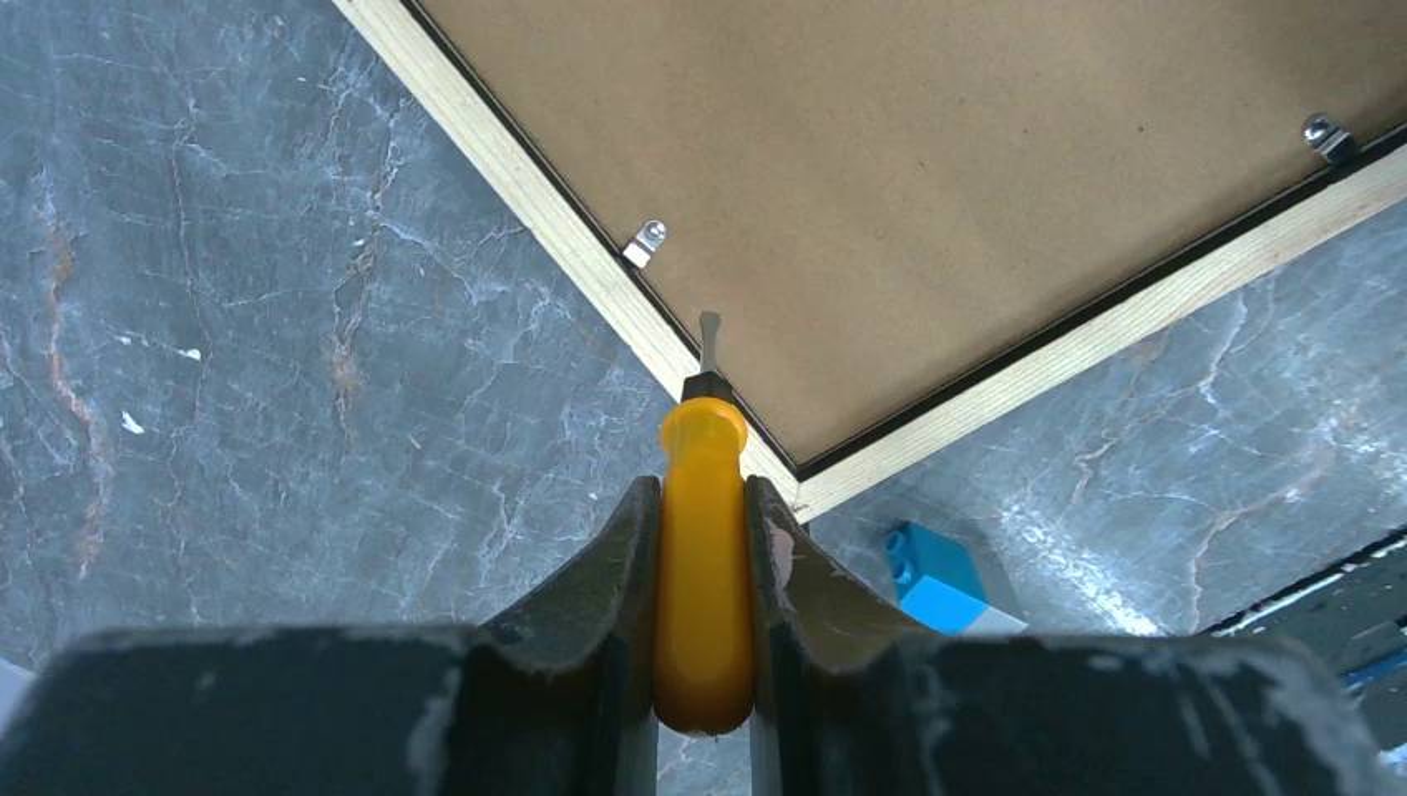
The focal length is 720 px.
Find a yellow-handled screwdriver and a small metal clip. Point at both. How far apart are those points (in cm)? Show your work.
Yellow-handled screwdriver: at (705, 592), depth ~ 10.7 cm
Small metal clip: at (1331, 141), depth ~ 20.1 cm
Offset in the image plane ~ 20.3 cm
Depth offset = 20.1 - 10.7 = 9.4 cm
Distance = sqrt(offset in the image plane**2 + depth offset**2) = sqrt(20.3**2 + 9.4**2) = 22.4 cm
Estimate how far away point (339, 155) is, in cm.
22.6
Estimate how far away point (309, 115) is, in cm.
22.1
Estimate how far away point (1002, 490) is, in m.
0.276
